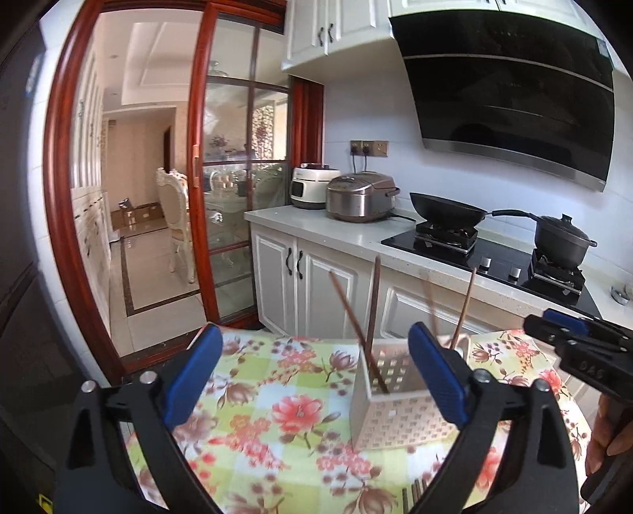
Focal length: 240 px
**Question:** Work out how far pixel (318, 448) is from the camera's viewpoint. I need it in mm. Reply in plain English.
**Answer:** Depth: 260 millimetres.

**Question:** Work out how far pixel (472, 261) is from the camera's viewpoint. I need it in mm. Reply in plain English.
**Answer:** Depth: 650 millimetres.

**Question:** Work out how far pixel (361, 172) is from the camera's viewpoint. I need it in mm. Reply in plain English.
**Answer:** Depth: 1090 millimetres.

**Question:** Work out how far pixel (327, 331) is from the camera's viewpoint. I need it in mm. Reply in plain English.
**Answer:** Depth: 1038 millimetres.

**Question:** Work out how far pixel (438, 225) is from the camera's viewpoint. I need it in mm. Reply in plain English.
**Answer:** Depth: 788 millimetres.

**Question:** Work out how far pixel (394, 417) is from the camera's viewpoint. I need it in mm. Reply in plain English.
**Answer:** Depth: 211 millimetres.

**Question:** For this image, determine the depth of pixel (518, 293). I need it in mm. Reply in plain English.
**Answer:** It's about 466 millimetres away.

**Question:** So how far is pixel (394, 417) from pixel (361, 172) (mm)? Reply in plain English.
**Answer:** Somewhere around 1061 millimetres.

